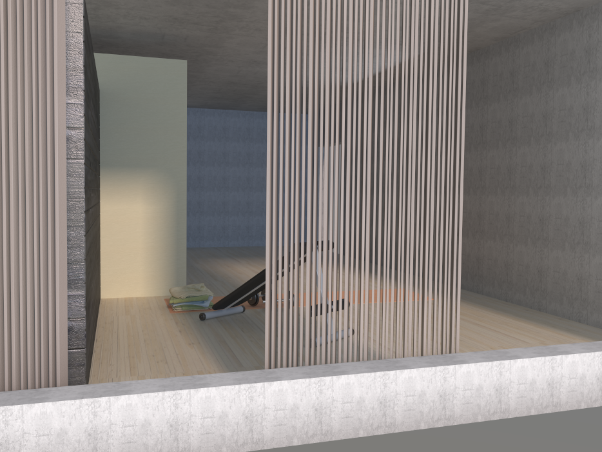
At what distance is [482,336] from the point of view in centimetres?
455

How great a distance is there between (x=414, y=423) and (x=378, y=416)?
210 millimetres

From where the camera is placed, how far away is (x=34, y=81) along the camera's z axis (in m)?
2.42

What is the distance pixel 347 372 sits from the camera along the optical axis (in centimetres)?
277

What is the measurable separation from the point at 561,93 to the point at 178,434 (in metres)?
4.58

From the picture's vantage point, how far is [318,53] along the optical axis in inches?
111

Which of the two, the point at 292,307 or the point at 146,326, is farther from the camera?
the point at 146,326

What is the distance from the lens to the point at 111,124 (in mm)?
5857

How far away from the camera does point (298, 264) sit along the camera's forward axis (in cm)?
286

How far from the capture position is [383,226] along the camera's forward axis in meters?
8.82

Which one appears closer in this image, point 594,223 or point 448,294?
point 448,294

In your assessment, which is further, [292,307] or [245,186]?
[245,186]

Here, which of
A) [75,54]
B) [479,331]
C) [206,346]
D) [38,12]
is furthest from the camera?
[479,331]

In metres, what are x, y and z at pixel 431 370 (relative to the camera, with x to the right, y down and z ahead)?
(0.65, 0.72, 2.87)

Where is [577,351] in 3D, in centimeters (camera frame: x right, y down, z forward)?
(154, 70, 320)

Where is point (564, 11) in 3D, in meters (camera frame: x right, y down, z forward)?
(2.35, -1.91, 5.08)

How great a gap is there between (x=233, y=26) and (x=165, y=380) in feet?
13.4

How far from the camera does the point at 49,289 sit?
2.49 meters

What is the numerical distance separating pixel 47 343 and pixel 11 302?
0.78 ft

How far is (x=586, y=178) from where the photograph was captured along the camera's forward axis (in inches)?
197

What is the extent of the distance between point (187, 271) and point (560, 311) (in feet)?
15.9

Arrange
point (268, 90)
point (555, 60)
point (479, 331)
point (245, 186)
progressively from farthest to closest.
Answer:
point (245, 186), point (555, 60), point (479, 331), point (268, 90)

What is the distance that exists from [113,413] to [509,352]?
2080 mm
